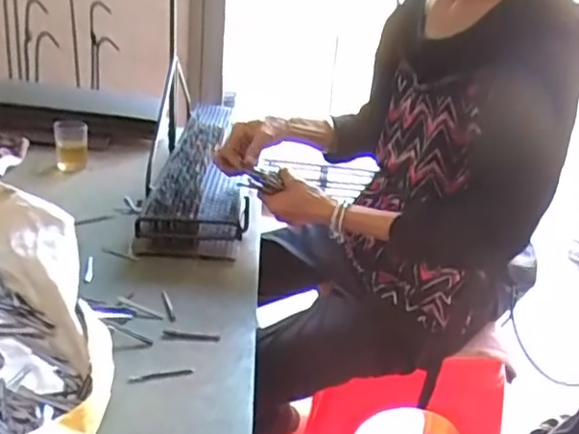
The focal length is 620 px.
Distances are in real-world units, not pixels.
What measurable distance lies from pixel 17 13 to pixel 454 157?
5.108 ft

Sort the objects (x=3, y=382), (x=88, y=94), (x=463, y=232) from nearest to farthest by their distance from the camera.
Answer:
(x=3, y=382) → (x=463, y=232) → (x=88, y=94)

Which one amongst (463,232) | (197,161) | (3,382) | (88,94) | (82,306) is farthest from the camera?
(88,94)

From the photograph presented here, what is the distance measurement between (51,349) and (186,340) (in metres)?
0.149

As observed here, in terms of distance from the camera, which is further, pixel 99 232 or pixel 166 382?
pixel 99 232

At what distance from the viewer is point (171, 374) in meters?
0.684

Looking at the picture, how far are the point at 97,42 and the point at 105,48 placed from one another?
0.027 metres

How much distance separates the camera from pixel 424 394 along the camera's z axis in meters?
0.994

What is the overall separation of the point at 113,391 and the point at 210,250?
1.057 ft

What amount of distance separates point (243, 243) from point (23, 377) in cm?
38.6

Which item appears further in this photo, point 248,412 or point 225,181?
point 225,181

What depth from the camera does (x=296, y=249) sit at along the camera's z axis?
1151mm

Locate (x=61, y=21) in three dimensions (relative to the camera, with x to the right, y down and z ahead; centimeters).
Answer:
(-67.6, -58.2, 188.5)

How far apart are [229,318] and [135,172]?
1.764ft

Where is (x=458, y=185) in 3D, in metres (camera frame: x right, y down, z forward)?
(0.249, -0.046, 0.900)

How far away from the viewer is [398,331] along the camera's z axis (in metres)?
0.903

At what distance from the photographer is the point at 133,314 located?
779 mm

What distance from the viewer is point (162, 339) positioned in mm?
743

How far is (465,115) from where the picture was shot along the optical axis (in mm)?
871

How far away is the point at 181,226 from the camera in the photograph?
93.1 centimetres

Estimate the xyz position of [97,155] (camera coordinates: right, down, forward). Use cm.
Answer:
(-39.9, -12.9, 131.4)

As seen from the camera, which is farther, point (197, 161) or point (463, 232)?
point (197, 161)

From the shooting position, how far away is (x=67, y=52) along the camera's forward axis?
1.915 metres
